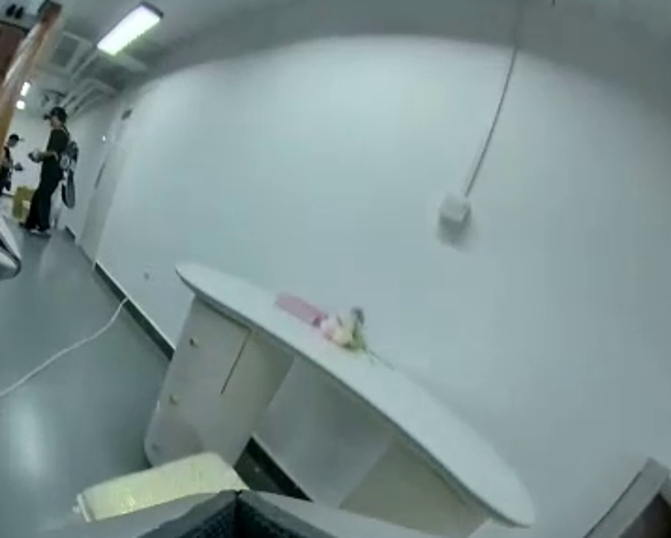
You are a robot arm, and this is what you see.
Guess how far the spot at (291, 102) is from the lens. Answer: 146.7 centimeters
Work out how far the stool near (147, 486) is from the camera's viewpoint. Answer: 34.7 centimeters
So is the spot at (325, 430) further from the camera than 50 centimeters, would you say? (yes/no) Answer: yes
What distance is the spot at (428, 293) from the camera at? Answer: 101.8 centimeters
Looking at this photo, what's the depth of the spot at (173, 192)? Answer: 176.5 centimeters
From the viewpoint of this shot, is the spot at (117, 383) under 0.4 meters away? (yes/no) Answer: no
